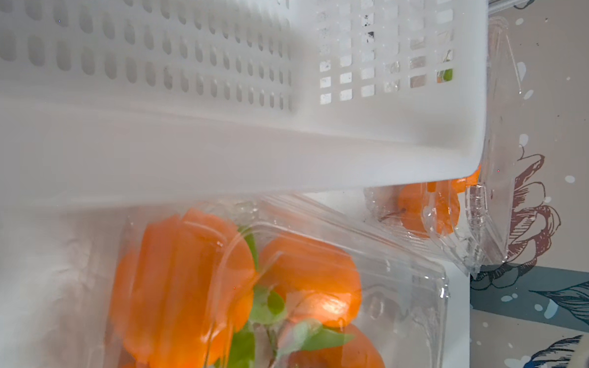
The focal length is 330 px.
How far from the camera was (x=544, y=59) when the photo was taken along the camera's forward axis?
0.61m

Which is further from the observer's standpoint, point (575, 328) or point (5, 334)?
point (575, 328)

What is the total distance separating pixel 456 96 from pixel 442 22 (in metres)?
0.04

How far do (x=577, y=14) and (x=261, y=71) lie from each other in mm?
586

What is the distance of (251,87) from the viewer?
0.705ft

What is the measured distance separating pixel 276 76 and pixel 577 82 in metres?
0.55

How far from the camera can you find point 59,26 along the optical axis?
128 mm

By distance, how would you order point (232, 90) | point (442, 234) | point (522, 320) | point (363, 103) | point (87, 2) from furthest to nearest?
point (522, 320)
point (442, 234)
point (363, 103)
point (232, 90)
point (87, 2)

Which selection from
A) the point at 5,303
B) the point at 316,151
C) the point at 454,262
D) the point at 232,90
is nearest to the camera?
the point at 316,151

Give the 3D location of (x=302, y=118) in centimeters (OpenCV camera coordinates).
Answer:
(0.4, -4.5, 25.6)

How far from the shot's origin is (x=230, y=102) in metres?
0.20

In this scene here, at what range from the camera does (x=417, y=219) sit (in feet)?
1.19

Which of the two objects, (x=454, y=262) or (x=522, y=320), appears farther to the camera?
(x=522, y=320)

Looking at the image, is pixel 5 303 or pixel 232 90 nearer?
pixel 5 303

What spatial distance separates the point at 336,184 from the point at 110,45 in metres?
0.12

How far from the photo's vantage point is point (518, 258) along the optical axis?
61.1cm

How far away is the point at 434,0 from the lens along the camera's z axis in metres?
0.22

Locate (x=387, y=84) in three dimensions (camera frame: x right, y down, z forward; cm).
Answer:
(5.5, -5.8, 22.7)

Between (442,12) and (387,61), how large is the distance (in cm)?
3.5

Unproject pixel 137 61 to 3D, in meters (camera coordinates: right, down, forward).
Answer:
(-0.076, -0.055, 0.155)

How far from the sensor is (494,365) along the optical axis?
62.3 centimetres

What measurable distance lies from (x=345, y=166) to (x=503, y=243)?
632 millimetres

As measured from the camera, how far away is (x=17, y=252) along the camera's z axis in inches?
4.37
